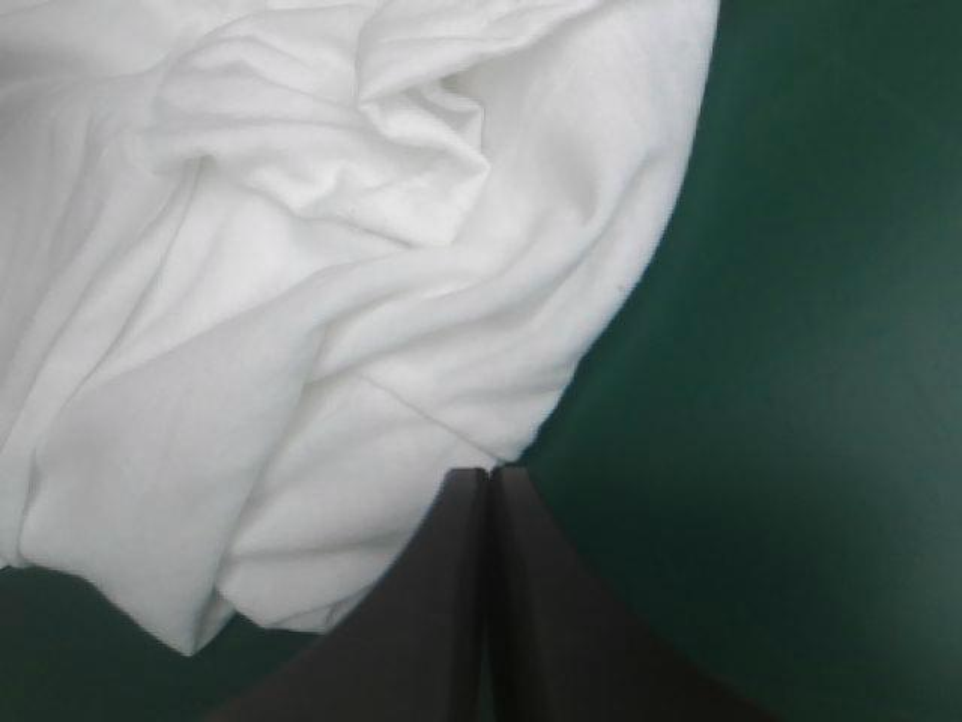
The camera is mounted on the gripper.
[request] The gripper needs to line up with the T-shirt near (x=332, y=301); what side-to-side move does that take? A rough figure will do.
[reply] Left 30 mm.
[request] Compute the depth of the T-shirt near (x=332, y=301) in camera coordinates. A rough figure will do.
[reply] 144 mm.
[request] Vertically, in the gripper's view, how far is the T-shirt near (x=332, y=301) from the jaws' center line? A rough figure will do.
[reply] Up 27 mm.
